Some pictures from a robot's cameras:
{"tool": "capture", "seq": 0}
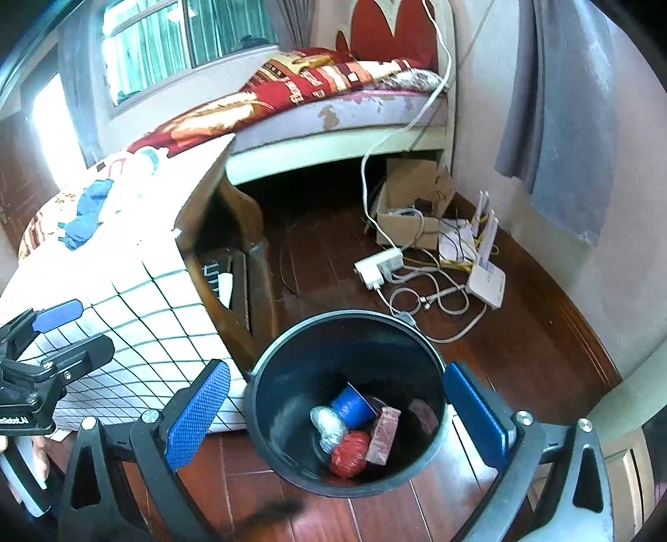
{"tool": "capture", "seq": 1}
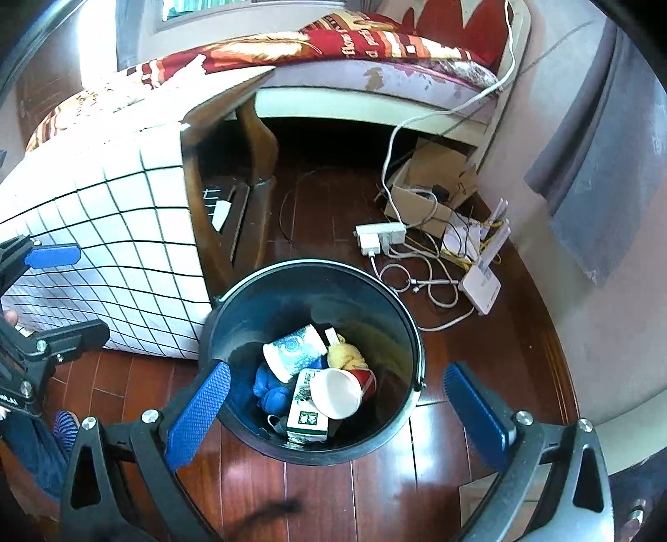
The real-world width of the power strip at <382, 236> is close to 3.3 inches.
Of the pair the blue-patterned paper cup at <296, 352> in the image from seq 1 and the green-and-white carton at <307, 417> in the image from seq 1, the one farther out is the blue-patterned paper cup.
